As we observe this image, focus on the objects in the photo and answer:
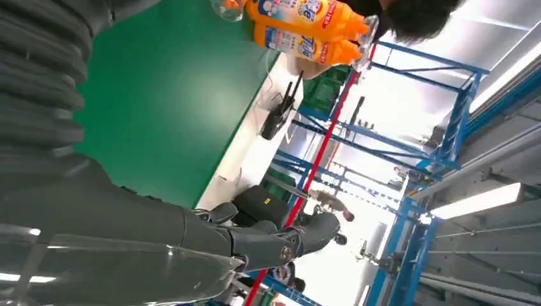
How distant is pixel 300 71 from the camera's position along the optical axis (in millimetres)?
1051

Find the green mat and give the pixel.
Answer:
[166,108]

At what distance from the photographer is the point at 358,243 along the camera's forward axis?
3.41 m

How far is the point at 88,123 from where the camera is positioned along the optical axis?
1.200ft
